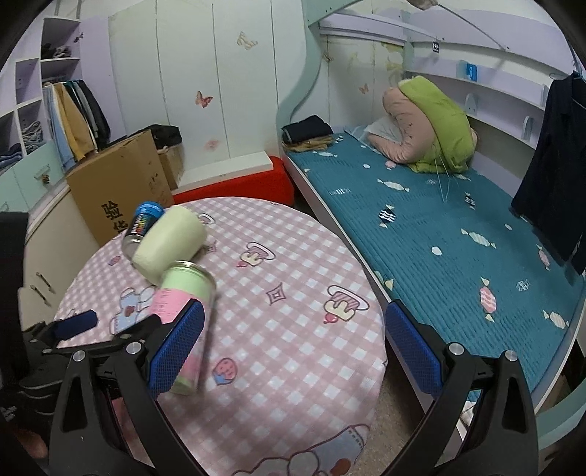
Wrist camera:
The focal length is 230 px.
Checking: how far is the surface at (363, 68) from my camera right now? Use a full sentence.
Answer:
The surface at (363, 68) lies at roughly 1.315 metres from the camera.
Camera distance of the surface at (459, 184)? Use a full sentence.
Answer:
In camera coordinates, the surface at (459, 184) has a depth of 0.980 metres.
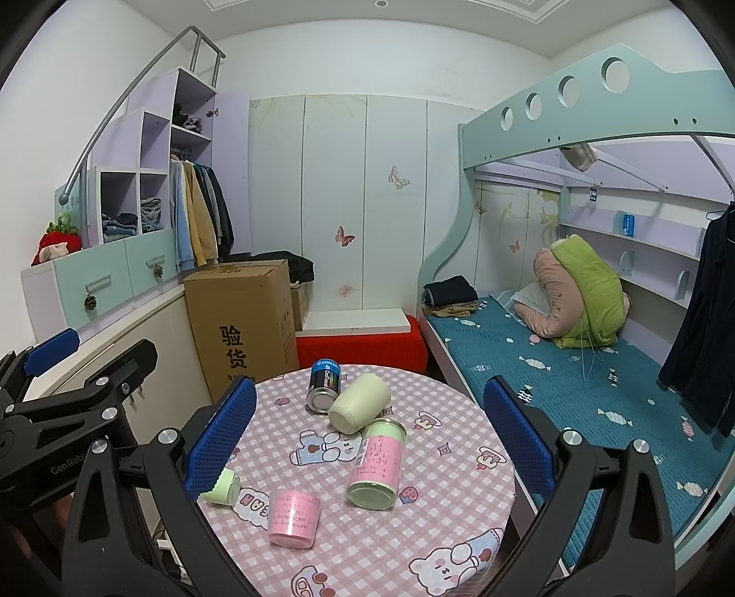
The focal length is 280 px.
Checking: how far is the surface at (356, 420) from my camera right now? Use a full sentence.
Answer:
The surface at (356, 420) lies at roughly 0.438 metres from the camera.
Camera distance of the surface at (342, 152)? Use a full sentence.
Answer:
In camera coordinates, the surface at (342, 152) has a depth of 1.586 metres.
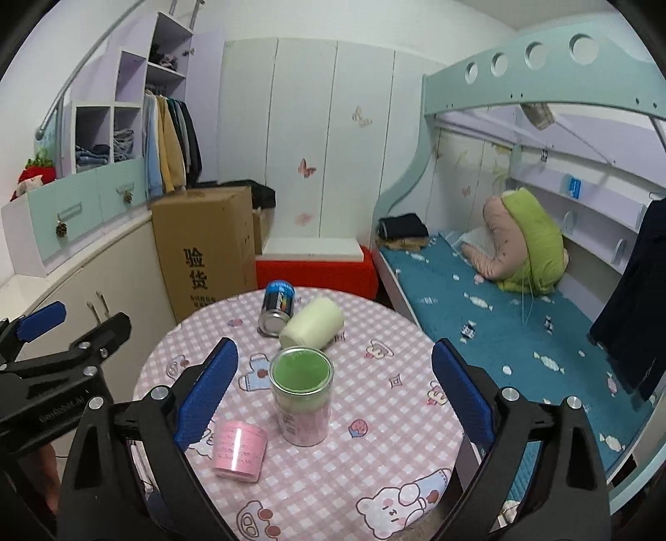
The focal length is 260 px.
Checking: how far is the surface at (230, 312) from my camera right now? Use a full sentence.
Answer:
The surface at (230, 312) lies at roughly 0.530 metres from the camera.
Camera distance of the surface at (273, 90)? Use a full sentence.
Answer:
In camera coordinates, the surface at (273, 90) has a depth of 1.330 metres.
